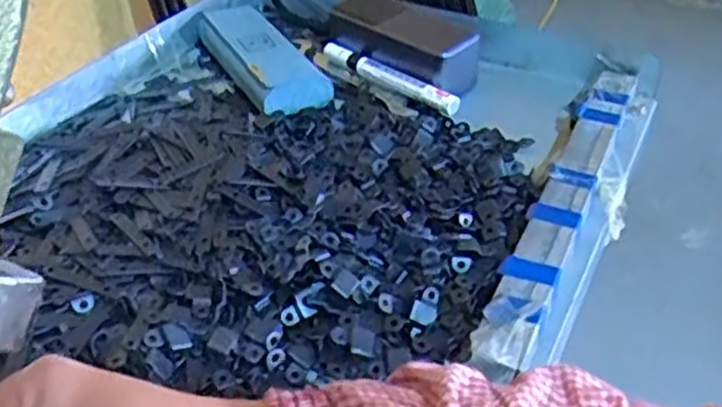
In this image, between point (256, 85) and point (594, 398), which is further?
point (256, 85)

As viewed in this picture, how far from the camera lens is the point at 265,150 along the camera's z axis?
0.554 meters

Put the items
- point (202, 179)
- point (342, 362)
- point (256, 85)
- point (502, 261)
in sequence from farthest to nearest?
point (256, 85), point (202, 179), point (502, 261), point (342, 362)

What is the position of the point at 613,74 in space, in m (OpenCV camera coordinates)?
(0.204, -0.104, 0.627)

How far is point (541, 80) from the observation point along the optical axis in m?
0.663

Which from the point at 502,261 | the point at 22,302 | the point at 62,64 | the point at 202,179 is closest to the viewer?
the point at 22,302

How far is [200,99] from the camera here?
635 mm

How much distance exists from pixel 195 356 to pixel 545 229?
0.727 feet

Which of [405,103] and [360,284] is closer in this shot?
[360,284]

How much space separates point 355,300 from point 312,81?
8.86 inches

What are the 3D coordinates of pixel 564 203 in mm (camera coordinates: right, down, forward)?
(130, 0, 500)

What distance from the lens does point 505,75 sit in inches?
25.99

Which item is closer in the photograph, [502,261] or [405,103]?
[502,261]

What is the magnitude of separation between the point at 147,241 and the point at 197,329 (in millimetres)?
74

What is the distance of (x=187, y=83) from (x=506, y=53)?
27.4 centimetres

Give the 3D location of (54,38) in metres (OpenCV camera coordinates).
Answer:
(-0.567, -0.305, 1.437)

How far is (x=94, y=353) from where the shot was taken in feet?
1.309

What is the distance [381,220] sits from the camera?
48.6cm

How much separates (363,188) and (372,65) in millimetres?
164

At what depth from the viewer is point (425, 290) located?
0.445m

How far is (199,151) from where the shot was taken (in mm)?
549

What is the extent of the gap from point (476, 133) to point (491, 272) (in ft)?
0.551

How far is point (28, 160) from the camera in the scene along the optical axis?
53.4 centimetres
